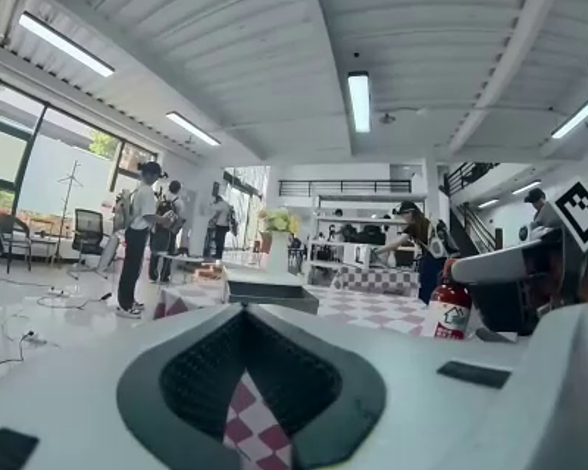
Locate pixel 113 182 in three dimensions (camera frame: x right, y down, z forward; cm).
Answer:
(-349.9, -89.9, 337.0)

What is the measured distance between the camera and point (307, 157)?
14.945 ft

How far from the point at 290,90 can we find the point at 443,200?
16.344 feet

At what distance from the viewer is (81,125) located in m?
2.465

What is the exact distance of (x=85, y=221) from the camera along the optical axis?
2.508m

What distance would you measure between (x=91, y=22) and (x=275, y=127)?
3122 millimetres

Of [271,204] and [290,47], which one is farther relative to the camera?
[271,204]

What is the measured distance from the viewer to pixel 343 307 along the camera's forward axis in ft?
2.536

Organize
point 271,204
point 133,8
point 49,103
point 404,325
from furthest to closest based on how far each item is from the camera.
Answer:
point 271,204, point 49,103, point 133,8, point 404,325

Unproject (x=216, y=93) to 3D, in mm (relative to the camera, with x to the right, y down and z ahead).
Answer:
(-1057, -2015, 2602)

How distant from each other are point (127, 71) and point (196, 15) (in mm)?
1500

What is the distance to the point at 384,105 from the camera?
2.772m

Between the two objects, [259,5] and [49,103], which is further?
[49,103]

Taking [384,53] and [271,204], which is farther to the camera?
[271,204]

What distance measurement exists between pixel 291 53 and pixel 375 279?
8.531 feet

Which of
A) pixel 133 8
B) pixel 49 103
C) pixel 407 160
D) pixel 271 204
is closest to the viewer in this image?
pixel 133 8

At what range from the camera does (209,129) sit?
3699 millimetres

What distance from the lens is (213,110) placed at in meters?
2.976

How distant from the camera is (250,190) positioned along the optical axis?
5.417 meters

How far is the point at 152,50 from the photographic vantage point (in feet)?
5.376

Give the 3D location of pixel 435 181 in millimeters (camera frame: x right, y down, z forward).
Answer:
(2698, -895, 3882)

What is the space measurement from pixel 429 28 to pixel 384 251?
2.387 metres

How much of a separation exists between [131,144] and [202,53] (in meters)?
2.952
